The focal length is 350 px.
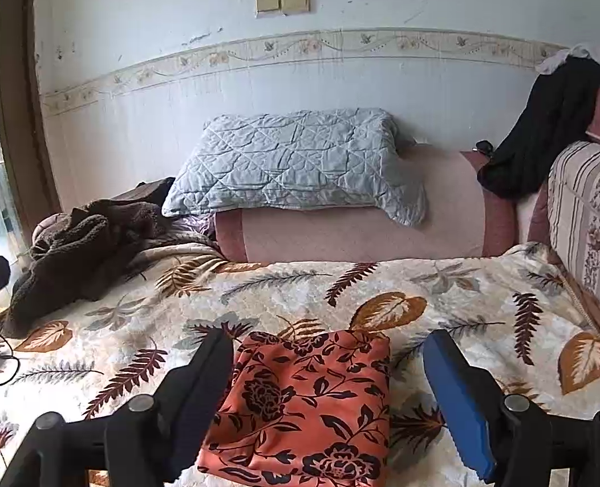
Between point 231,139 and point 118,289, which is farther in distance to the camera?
point 231,139

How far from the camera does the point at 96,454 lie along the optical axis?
66mm

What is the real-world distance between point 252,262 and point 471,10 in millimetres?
1002

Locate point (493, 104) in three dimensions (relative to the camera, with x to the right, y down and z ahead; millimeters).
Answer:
(601, -440, 919)

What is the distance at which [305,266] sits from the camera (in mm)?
852

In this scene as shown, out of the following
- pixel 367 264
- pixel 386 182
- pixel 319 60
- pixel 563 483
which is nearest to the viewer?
pixel 563 483

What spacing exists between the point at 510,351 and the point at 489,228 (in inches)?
15.49

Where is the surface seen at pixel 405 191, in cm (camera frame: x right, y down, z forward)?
(24.4, -12.0, 78.1)

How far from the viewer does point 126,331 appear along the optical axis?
61.2cm

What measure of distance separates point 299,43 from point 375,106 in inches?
12.13

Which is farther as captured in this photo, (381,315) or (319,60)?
(319,60)

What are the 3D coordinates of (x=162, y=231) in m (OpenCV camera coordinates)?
(-0.389, -0.033, 0.940)

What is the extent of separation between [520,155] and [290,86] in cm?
69.9

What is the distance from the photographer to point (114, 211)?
875 millimetres

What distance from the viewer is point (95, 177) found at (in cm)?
126.2

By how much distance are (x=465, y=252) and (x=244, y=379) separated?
63.6 cm

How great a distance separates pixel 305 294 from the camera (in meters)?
0.732

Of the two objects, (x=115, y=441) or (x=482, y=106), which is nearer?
(x=115, y=441)

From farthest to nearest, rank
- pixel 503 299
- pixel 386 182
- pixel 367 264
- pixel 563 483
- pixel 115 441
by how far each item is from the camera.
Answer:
1. pixel 367 264
2. pixel 386 182
3. pixel 503 299
4. pixel 563 483
5. pixel 115 441

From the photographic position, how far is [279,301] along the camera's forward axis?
2.353 ft

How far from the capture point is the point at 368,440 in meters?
0.347

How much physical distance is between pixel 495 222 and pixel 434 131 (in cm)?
36.7

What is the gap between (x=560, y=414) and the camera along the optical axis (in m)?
0.356
